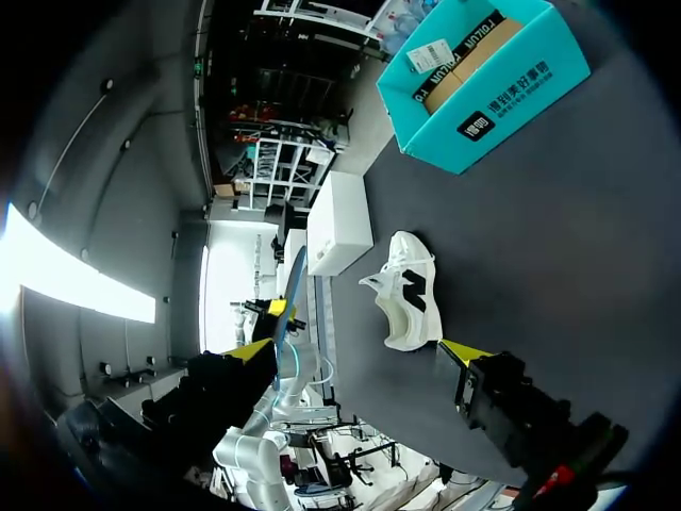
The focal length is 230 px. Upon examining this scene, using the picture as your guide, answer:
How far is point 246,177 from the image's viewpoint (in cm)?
364.9

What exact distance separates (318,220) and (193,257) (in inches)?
189.64

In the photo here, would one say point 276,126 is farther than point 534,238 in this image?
Yes

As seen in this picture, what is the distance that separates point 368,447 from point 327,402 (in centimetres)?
102.1

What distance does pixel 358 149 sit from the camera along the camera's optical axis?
283.7 cm

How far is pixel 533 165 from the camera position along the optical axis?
0.261 meters

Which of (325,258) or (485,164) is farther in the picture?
(325,258)

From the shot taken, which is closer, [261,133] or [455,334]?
[455,334]

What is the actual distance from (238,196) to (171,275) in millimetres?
2505

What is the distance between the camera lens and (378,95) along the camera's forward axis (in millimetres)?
2351

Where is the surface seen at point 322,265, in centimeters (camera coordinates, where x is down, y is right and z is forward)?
(1.5, -13.6, 89.8)

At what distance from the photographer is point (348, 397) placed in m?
0.911

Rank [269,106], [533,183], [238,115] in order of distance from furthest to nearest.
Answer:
[269,106], [238,115], [533,183]

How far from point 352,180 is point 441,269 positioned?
1.709 feet

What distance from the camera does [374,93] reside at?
97.11 inches

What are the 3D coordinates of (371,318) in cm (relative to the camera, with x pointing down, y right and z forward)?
(19.6, 5.2, 75.3)

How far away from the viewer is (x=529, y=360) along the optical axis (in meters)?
0.258

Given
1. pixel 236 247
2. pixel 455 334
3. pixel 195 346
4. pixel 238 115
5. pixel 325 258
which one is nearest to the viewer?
pixel 455 334

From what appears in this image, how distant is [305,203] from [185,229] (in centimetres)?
309.4

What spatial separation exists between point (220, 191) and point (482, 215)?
527.6 cm

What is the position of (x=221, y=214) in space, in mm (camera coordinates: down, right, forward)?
(-1153, -3274, 4640)

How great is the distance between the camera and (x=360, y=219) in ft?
2.520

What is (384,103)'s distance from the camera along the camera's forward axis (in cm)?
40.1
